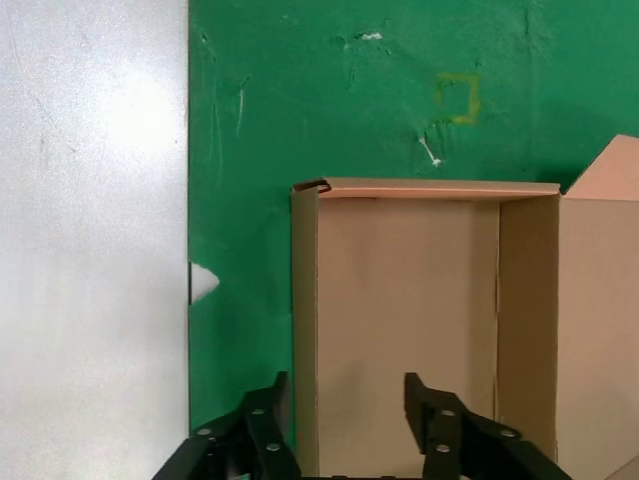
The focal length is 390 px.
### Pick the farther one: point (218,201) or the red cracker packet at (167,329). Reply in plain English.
I don't see the red cracker packet anywhere in the frame.

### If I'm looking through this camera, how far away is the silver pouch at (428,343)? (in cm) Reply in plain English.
I can't spot any silver pouch.

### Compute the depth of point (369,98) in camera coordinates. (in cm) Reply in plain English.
From where the picture was taken, point (369,98) is about 27.5cm away.

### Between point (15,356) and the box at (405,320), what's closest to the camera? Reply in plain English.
Comparing point (15,356) and the box at (405,320), the smaller distance from the camera belongs to point (15,356).

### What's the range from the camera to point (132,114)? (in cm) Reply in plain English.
Along the camera's viewing axis, point (132,114) is 22.2cm out.

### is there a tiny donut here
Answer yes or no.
no

